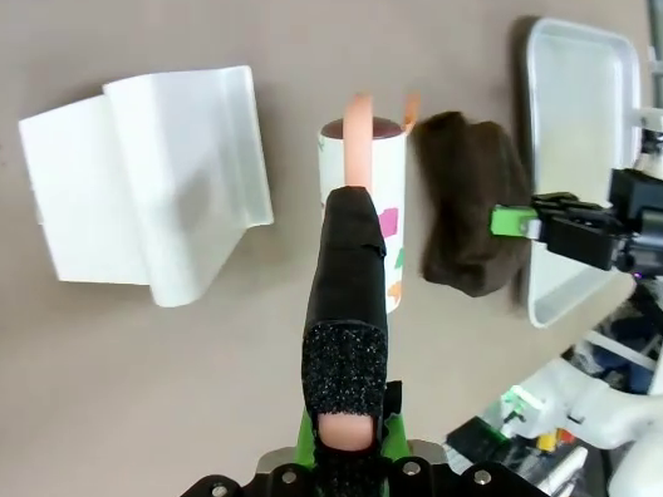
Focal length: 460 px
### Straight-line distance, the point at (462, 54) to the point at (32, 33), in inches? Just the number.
13.4

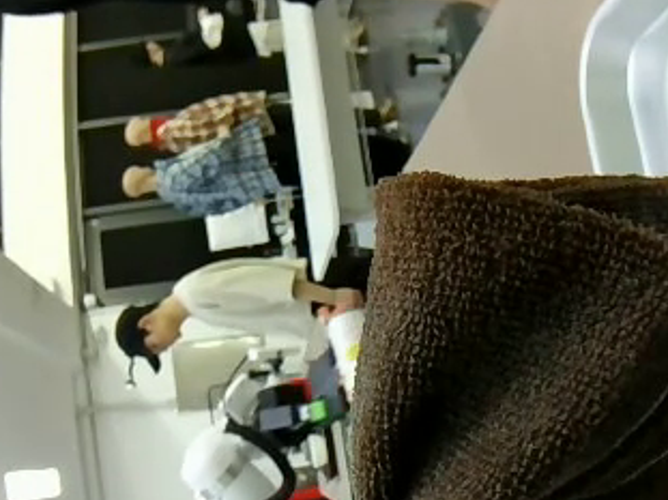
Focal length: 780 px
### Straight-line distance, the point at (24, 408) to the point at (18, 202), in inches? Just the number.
63.4

